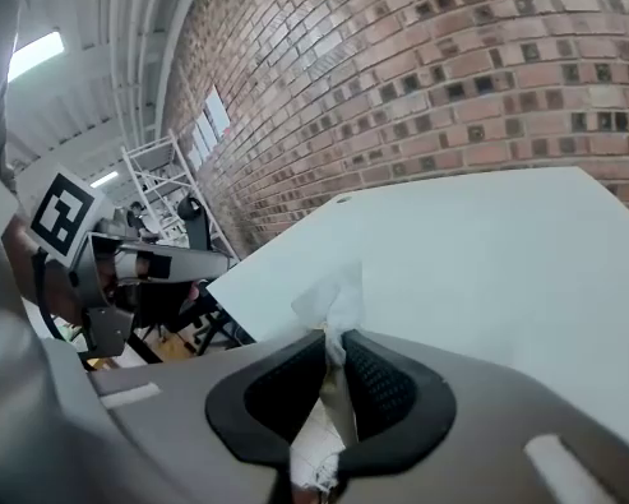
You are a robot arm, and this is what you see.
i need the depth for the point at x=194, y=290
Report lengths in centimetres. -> 20.0
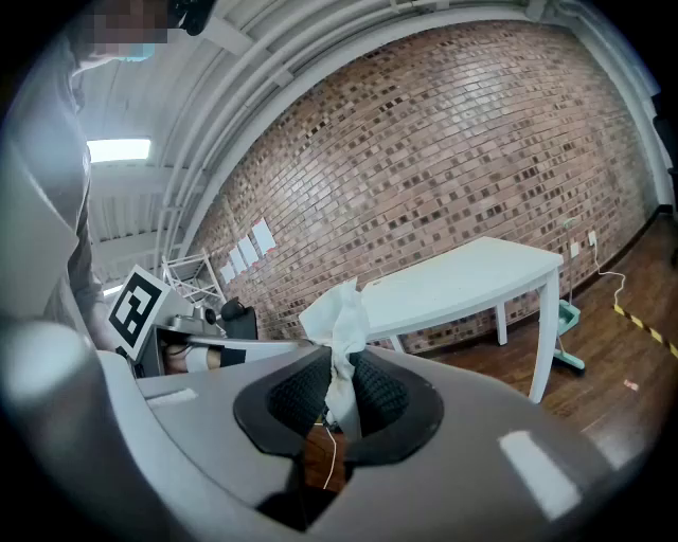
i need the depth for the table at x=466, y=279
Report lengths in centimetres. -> 45.1
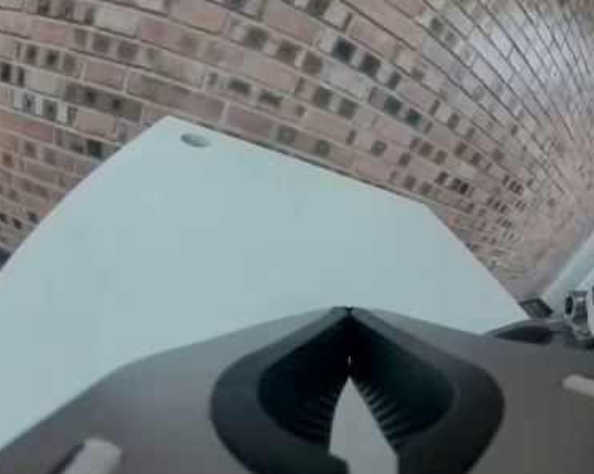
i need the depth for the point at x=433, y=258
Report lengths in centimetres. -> 45.2
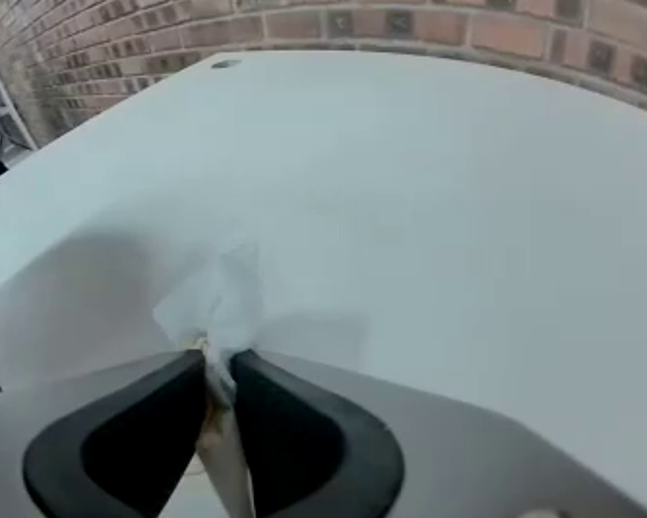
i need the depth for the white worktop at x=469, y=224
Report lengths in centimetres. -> 18.5
